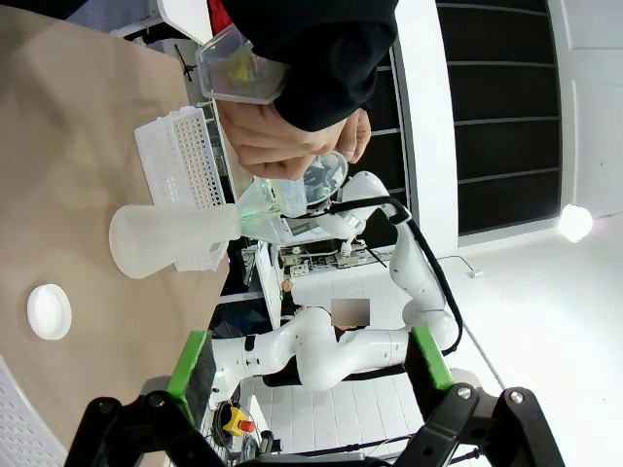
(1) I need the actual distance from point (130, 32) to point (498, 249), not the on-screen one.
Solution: 196.6 inches
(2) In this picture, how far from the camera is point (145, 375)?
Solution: 16.6 inches
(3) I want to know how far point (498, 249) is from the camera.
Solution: 179.7 inches
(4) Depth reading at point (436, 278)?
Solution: 33.2 inches
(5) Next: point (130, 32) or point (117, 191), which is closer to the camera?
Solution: point (117, 191)
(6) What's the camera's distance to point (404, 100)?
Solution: 165.8 inches
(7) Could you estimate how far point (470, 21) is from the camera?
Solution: 140.1 inches
